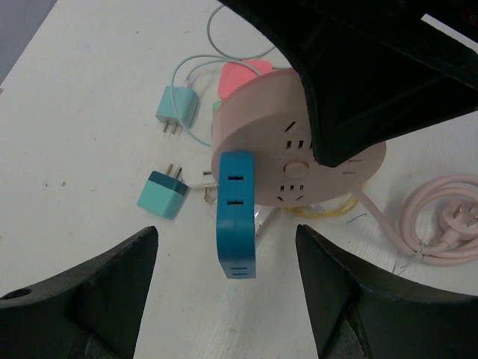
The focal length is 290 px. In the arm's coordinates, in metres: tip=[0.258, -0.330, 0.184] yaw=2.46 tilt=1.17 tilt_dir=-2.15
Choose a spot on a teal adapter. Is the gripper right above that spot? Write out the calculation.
Teal adapter: at (161, 198)
Where the gripper would land: (227, 230)
Gap right in the image ≈ -0.117 m
Gap up in the image ≈ 0.060 m
Image right, in the arm's axes = (cos(yaw), sin(yaw)) = (cos(2.46), sin(2.46)) = (-0.777, 0.630)
Image up, in the arm's axes = (-sin(yaw), cos(yaw)) = (-0.630, -0.777)
Move = gap right × image right + gap up × image up = -0.117 × (-0.777, 0.630) + 0.060 × (-0.630, -0.777) = (0.053, -0.120) m
Target = tip + move = (0.258, -0.330) + (0.053, -0.120) = (0.311, -0.450) m
Length of the move = √(0.053² + (-0.120)²) = 0.131 m
Lined up (within 0.02 m)? 0.131 ≥ 0.02, so no
